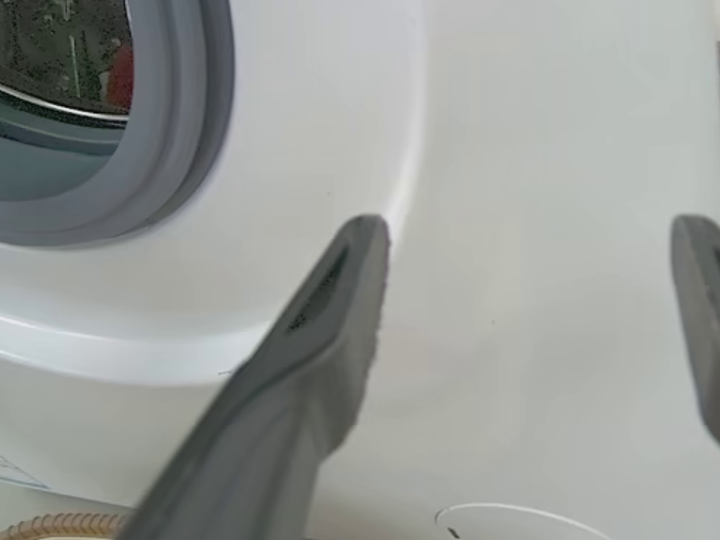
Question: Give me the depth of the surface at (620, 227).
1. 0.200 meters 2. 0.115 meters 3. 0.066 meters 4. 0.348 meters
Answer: 1

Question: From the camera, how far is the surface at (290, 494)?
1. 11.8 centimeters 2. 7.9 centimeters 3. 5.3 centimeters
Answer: 2

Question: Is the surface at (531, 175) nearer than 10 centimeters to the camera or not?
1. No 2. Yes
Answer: 1

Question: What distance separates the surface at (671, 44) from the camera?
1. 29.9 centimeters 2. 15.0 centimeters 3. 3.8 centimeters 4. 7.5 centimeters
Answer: 2

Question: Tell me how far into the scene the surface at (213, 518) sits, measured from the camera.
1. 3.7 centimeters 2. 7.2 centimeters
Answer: 2

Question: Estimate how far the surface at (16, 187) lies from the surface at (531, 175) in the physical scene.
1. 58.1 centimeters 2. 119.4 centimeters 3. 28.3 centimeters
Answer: 3

